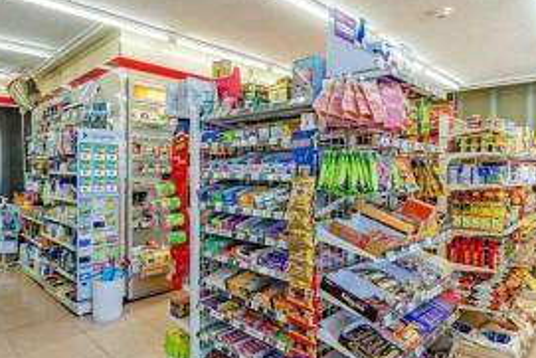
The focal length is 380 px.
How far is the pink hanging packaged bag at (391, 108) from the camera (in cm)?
187.3
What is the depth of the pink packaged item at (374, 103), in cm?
174.1
